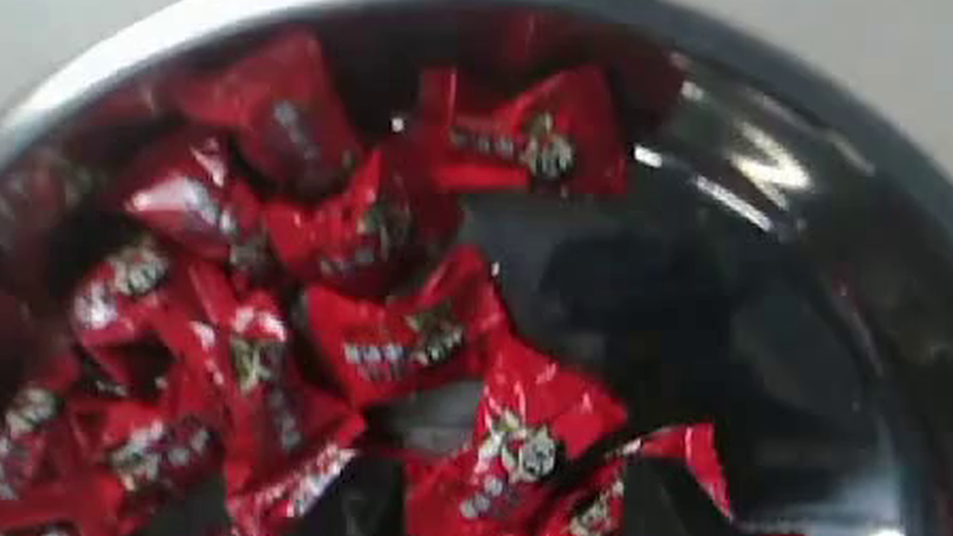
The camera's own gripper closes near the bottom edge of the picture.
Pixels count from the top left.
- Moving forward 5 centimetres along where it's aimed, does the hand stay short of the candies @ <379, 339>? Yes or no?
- Yes.
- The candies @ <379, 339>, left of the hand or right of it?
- The candies @ <379, 339>? left.
